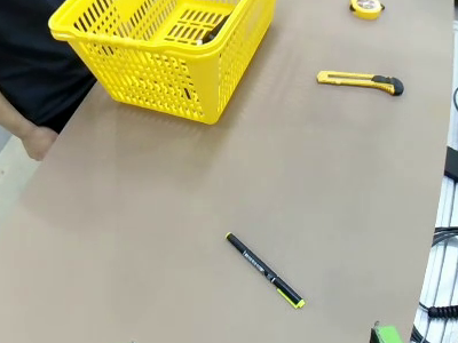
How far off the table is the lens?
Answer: The camera is at 0.502 metres.
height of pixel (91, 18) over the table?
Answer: It's 0.147 metres up.
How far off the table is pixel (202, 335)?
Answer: It's 0.000 metres up.
